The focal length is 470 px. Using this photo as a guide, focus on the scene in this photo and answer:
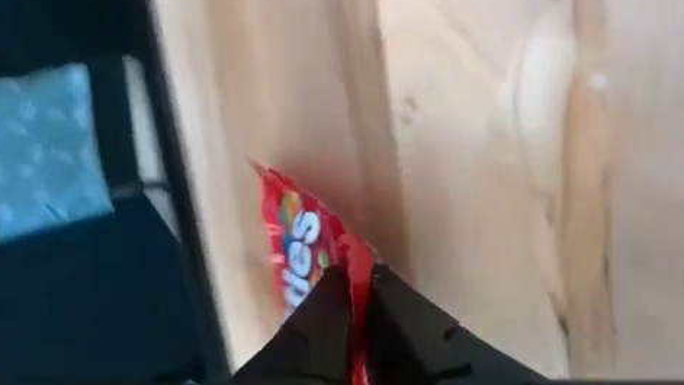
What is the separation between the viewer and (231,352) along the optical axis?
18.3 centimetres

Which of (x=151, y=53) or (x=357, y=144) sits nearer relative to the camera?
(x=357, y=144)

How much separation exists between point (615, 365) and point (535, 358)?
15 millimetres

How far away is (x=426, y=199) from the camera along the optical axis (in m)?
0.106

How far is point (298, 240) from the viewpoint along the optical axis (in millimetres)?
126

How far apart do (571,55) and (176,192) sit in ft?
0.474

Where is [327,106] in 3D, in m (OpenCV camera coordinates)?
(-0.004, -0.021, 0.118)

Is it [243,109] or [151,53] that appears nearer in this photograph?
[243,109]

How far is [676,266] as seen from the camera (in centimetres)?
7.8

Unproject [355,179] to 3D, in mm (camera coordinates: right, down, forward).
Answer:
(3, -3, 118)

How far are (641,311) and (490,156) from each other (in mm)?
37

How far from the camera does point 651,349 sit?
0.083 meters

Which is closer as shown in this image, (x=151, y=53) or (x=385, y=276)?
(x=385, y=276)

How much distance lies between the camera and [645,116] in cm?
7.6

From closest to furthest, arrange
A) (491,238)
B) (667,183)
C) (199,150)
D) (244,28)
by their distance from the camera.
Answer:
(667,183)
(491,238)
(244,28)
(199,150)

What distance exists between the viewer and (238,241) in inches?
6.29

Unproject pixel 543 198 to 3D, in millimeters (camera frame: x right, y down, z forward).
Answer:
(37, 1, 89)

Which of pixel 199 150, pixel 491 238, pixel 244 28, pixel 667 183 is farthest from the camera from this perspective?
pixel 199 150

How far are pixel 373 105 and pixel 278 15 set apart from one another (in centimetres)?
3.7

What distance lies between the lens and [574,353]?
9.2 cm

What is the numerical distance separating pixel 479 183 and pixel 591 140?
2.2 centimetres

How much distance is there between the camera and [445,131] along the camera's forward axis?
99 mm

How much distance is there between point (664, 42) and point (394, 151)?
5.3cm
